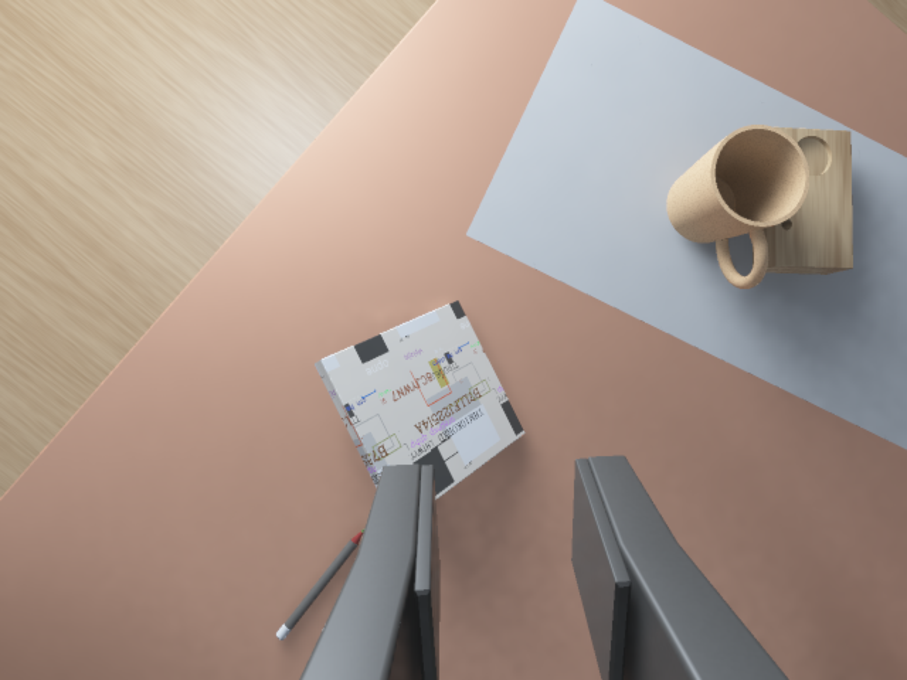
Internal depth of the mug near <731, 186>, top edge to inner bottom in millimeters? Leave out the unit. 88
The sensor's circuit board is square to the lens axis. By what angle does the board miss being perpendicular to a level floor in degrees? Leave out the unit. 84
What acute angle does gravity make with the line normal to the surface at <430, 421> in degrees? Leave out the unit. 39
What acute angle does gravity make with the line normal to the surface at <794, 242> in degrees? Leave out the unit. 0
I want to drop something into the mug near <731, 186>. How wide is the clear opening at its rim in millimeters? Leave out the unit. 69
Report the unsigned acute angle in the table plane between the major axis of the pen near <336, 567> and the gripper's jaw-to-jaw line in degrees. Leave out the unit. 49
